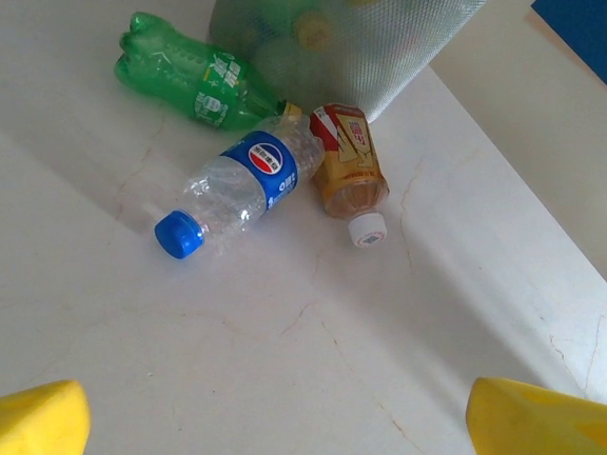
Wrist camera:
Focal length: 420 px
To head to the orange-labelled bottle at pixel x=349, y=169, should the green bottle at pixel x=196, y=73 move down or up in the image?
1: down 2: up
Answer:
1
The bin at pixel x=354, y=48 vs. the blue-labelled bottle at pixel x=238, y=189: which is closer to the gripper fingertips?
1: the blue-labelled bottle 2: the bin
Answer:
1
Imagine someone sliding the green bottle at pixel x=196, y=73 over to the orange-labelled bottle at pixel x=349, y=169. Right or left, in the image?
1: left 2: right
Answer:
2
